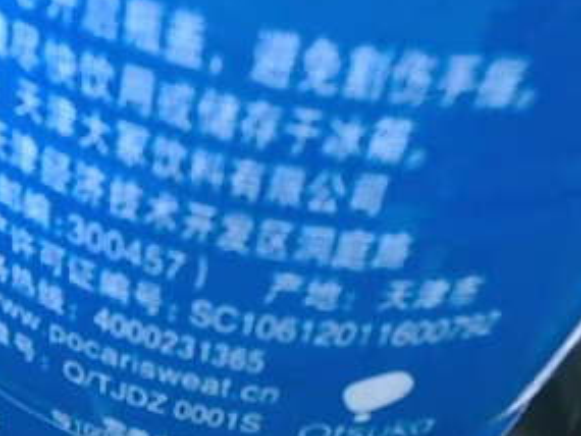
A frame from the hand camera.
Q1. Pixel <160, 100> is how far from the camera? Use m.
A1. 0.044m.

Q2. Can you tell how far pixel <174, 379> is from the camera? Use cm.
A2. 5.6cm.

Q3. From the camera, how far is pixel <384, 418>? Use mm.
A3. 61mm.

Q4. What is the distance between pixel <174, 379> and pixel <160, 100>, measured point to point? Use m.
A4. 0.022m.

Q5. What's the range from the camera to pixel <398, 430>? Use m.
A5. 0.063m.

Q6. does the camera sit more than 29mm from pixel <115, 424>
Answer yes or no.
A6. Yes.

